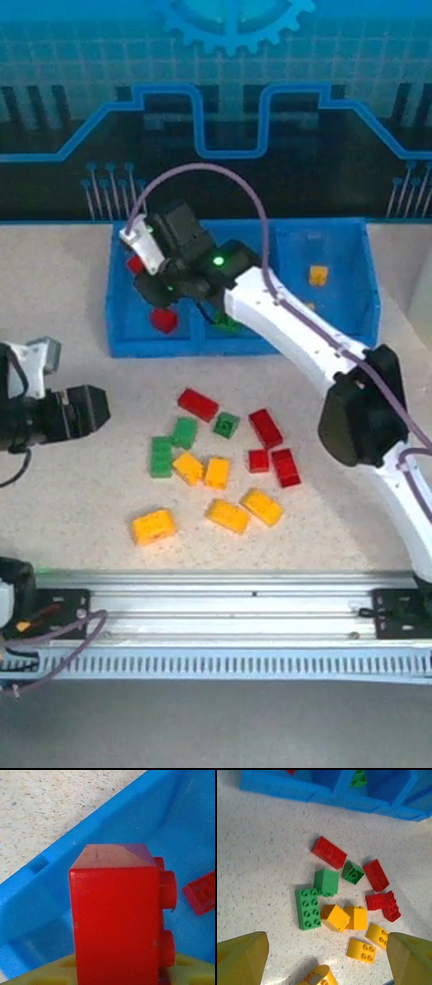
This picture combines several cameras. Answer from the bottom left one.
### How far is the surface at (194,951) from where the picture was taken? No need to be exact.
It's about 25 cm away.

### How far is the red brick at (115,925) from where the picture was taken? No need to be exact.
It's about 6 cm away.

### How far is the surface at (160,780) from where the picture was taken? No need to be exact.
It's about 19 cm away.

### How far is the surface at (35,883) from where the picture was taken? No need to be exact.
It's about 16 cm away.

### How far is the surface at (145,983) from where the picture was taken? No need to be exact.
It's about 6 cm away.

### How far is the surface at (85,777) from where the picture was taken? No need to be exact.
It's about 31 cm away.

